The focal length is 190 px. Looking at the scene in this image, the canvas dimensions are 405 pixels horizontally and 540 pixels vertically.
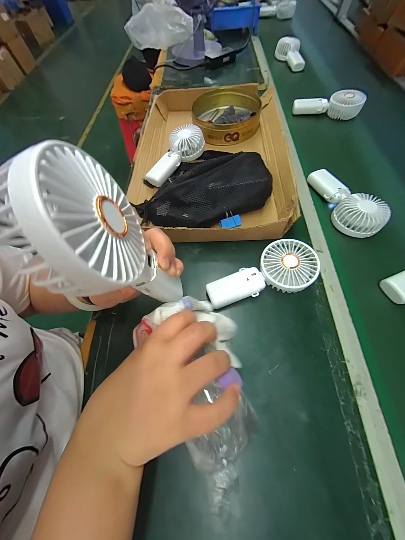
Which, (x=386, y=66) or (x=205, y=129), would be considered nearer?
(x=205, y=129)

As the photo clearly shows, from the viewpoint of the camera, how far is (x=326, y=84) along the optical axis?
0.761 metres

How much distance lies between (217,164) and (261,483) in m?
0.491

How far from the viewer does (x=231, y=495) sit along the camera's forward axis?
0.220m

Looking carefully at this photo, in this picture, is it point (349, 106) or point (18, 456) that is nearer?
point (18, 456)

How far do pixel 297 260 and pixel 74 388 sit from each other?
378mm

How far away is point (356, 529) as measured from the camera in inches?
7.87

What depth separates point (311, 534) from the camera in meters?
0.199

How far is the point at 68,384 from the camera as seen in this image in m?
0.259

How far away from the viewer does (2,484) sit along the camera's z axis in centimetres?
14.2

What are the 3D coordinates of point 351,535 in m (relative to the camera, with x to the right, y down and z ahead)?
(0.159, 0.282, 0.198)

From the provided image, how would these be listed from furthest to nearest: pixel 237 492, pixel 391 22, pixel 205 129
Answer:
pixel 391 22
pixel 205 129
pixel 237 492

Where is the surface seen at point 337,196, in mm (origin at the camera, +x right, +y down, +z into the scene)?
(283, -155, 391)

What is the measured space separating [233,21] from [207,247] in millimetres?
1096

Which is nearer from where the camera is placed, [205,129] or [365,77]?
[205,129]

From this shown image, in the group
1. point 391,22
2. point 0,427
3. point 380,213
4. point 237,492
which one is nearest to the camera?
point 0,427

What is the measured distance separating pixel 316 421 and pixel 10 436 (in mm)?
327

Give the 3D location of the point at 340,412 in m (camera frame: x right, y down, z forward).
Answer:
(0.181, 0.188, 0.245)

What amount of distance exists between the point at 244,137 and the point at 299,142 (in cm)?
27.4

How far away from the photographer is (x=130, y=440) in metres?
0.133

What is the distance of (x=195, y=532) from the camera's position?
207 millimetres

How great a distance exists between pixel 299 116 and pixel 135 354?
0.777m

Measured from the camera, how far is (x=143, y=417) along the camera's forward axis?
134 millimetres
